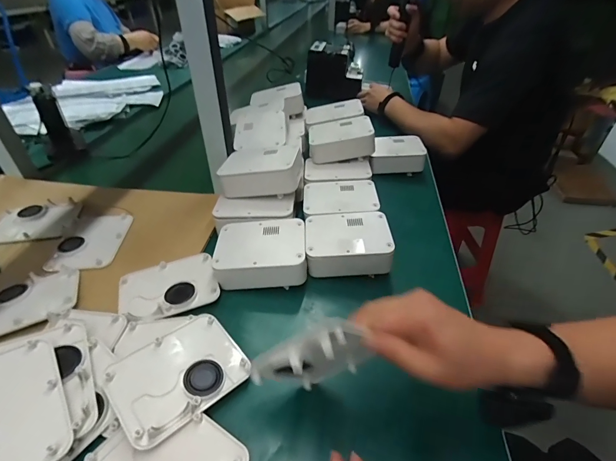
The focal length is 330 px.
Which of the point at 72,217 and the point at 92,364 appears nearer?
the point at 92,364

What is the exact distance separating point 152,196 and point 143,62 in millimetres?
1206

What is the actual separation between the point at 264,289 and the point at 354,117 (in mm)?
425

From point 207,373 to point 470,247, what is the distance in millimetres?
1310

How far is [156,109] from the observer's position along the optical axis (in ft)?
3.477

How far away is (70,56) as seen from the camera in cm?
154.3

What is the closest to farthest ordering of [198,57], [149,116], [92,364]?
[92,364] < [198,57] < [149,116]

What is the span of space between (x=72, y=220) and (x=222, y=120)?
0.988 feet

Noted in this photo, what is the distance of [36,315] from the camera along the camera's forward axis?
0.406 m

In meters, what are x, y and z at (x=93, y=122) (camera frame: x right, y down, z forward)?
(-0.587, -0.297, 0.907)

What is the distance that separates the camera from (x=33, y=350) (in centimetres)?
33.1

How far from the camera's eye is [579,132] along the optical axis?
2.117 m

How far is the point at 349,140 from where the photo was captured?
2.069 ft

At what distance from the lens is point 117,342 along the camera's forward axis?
0.383 meters

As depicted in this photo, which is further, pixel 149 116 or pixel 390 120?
pixel 149 116

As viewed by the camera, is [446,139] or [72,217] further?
[446,139]

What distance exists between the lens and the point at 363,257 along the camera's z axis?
469 mm

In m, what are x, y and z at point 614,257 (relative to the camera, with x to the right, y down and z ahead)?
(1.441, 0.126, 1.560)

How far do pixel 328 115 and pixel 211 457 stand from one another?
0.690 metres

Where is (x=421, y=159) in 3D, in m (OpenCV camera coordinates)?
(0.245, -0.153, 0.717)

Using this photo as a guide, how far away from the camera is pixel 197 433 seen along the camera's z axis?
309 mm

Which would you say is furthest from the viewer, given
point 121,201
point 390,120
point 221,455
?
point 390,120

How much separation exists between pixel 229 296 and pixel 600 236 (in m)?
1.965
